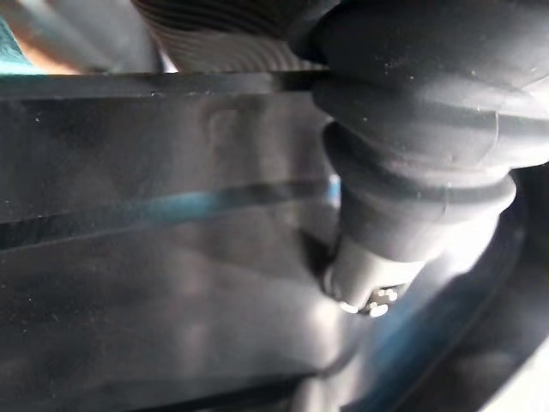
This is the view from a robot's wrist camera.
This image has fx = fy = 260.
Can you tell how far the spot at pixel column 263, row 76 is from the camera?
3.1 in

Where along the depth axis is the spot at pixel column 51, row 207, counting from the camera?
3.7 in

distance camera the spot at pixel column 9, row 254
3.5 in

